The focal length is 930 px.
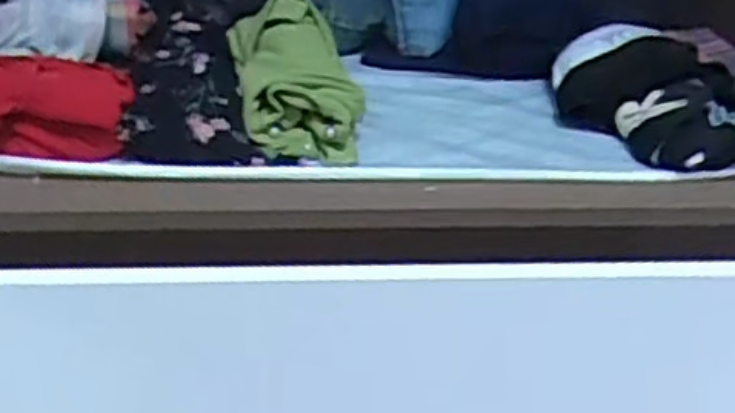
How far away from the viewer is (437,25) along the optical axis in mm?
990

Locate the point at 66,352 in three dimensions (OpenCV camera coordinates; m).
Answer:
(-0.239, 0.116, 0.725)

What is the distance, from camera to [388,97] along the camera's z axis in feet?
2.984

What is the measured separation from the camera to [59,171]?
2.337ft

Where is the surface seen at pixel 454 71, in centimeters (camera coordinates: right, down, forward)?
(8.9, -13.9, 96.4)

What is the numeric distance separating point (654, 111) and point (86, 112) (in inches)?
18.98

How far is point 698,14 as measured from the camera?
1039 millimetres

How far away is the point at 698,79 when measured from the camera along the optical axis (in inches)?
33.06

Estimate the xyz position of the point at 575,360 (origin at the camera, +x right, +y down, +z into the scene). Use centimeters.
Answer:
(17.6, 13.1, 80.1)

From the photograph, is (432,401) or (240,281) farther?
(432,401)

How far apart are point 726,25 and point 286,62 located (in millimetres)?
548

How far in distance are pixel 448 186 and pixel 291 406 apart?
0.225 meters

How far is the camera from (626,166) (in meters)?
0.804

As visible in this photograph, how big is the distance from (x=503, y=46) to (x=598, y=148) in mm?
184

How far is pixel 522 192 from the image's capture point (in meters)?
0.756

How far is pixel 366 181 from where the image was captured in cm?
75.2

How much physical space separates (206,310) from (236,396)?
0.099m

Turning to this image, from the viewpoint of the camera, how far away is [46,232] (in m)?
0.687

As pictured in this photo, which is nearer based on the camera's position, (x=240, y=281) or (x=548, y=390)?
(x=240, y=281)

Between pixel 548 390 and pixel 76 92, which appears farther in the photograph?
pixel 548 390

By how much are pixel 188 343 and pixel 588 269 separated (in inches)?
12.74
